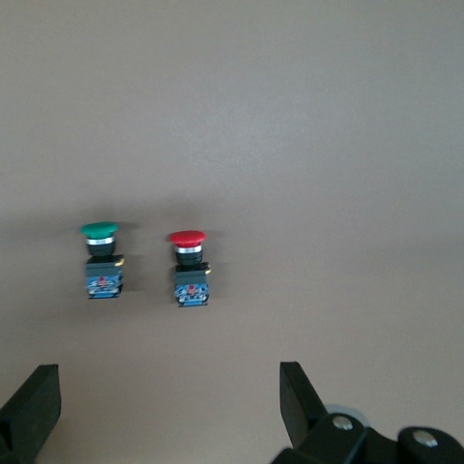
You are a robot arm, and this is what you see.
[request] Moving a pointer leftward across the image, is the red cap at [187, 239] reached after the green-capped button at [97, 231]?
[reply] No.
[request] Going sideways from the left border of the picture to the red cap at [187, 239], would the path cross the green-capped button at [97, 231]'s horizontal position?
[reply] Yes.
